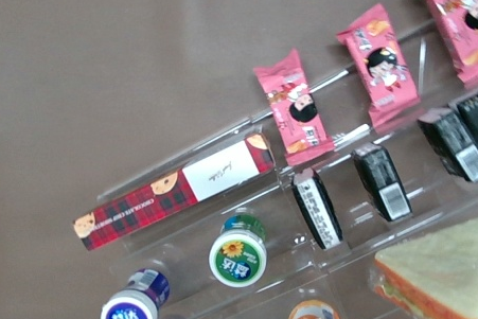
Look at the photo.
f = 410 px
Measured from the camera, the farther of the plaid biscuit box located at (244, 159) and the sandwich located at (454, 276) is the plaid biscuit box.
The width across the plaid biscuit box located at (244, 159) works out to 4 cm.
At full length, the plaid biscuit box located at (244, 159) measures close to 23 cm.
